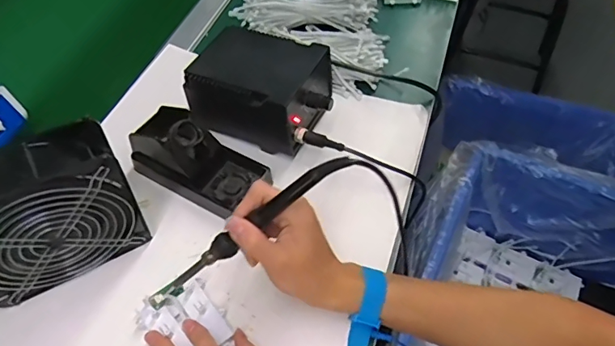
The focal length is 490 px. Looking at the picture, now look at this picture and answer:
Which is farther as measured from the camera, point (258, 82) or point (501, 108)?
point (501, 108)

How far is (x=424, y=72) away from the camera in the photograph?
659 millimetres

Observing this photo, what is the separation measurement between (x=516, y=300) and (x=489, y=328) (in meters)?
0.035

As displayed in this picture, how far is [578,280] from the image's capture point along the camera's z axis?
85.0 centimetres

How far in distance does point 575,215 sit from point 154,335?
0.652 metres

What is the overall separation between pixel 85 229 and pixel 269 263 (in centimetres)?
17.2

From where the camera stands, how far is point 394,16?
73.2cm

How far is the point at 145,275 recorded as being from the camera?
497mm

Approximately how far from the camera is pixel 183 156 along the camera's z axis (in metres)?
0.516

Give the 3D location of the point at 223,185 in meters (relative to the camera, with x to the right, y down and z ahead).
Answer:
(-0.093, 0.014, 0.541)

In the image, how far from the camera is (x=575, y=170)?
0.753 m

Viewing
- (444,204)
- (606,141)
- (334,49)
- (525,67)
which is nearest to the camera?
(334,49)

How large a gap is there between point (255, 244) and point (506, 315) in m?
0.226

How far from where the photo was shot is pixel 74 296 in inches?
18.87

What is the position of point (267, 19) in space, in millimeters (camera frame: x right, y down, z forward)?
(-56, -216, 683)

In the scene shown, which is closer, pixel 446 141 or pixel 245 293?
pixel 245 293

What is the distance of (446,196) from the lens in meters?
0.756

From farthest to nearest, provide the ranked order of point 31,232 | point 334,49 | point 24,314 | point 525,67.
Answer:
point 525,67
point 334,49
point 24,314
point 31,232

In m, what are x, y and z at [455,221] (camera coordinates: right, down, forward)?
(0.218, 0.072, 0.711)

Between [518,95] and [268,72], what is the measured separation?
34.88 inches

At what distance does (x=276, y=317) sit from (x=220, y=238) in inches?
4.19

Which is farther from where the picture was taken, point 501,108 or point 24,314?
point 501,108

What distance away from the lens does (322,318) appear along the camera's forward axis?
462 millimetres
